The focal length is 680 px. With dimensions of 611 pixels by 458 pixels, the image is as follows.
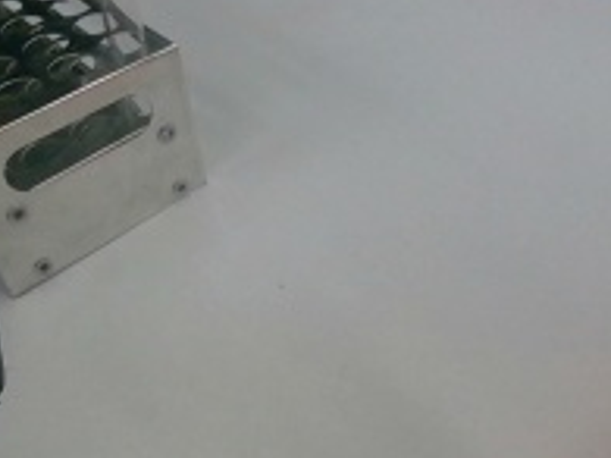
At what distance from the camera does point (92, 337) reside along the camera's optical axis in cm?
26.4

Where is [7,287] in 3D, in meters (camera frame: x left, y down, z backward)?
(0.123, 0.024, -0.277)

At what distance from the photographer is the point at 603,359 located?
239mm

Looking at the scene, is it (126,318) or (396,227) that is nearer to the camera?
(126,318)

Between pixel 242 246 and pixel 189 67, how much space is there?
0.150m

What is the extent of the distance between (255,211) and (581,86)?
180 mm

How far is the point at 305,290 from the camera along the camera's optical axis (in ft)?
0.894

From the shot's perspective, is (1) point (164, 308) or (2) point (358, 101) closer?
(1) point (164, 308)

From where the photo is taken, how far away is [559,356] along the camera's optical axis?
0.241 metres

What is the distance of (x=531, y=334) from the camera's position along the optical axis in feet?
0.815

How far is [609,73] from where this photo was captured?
14.04 inches

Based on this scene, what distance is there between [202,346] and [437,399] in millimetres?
89

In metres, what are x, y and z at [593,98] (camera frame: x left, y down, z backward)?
(-0.142, -0.064, -0.343)

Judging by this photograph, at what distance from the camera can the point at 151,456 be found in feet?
0.743

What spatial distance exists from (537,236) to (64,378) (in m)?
0.195

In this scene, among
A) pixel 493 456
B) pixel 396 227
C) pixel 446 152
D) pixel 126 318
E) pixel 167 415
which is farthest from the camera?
pixel 446 152

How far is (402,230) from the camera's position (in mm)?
291

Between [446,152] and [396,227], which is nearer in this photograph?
[396,227]

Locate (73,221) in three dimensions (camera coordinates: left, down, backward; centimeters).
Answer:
(9.6, -0.3, -28.0)

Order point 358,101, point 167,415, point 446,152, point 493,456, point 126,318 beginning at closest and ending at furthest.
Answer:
1. point 493,456
2. point 167,415
3. point 126,318
4. point 446,152
5. point 358,101

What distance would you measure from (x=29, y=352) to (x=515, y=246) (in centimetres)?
19.8

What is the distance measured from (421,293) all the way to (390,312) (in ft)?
0.051

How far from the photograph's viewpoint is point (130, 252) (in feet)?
0.971
